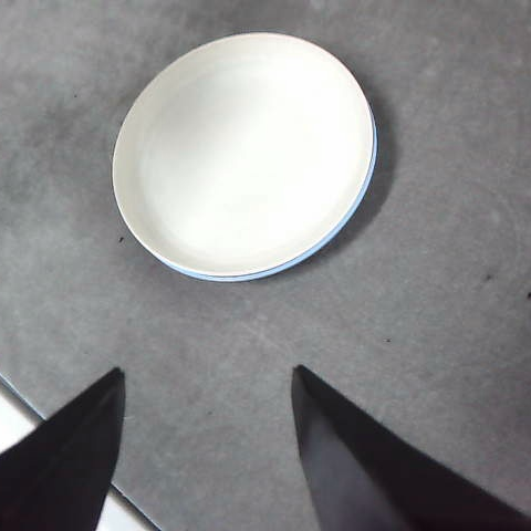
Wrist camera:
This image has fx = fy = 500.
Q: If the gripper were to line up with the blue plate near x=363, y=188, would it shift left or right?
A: right
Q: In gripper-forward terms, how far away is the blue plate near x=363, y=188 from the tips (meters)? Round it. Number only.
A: 0.23
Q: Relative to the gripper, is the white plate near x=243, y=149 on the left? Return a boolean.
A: False
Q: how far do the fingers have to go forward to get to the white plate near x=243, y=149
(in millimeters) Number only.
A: 311
